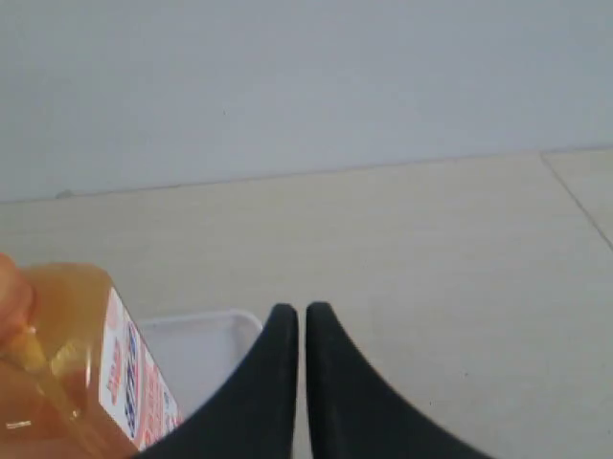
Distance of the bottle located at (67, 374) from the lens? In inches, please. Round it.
8 inches

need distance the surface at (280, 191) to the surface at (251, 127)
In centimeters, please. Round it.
9 centimeters

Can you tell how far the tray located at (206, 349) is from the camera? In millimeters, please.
421 millimeters

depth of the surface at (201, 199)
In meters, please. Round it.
0.57 meters

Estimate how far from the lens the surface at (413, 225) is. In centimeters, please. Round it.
52 centimeters

